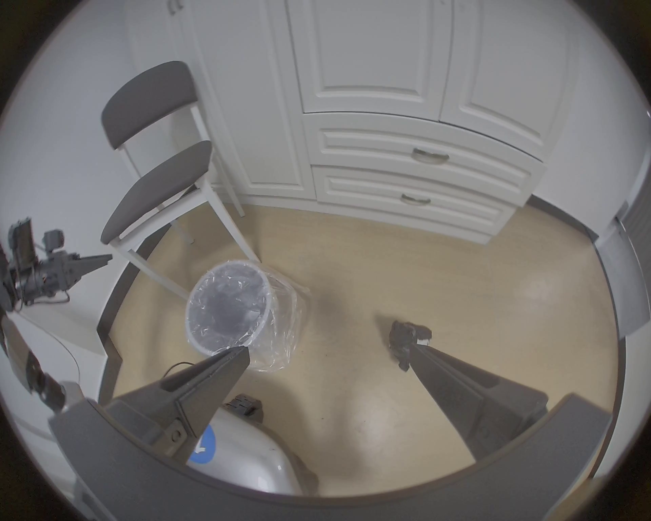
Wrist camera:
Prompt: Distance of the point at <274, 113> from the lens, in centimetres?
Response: 46.2 cm

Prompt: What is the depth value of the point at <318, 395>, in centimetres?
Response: 42.8 cm

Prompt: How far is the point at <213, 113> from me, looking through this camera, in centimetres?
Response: 48.4 cm

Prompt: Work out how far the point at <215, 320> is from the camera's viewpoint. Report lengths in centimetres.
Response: 39.8 cm

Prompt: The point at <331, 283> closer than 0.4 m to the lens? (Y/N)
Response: N

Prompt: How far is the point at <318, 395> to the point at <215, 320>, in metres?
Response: 0.354 m

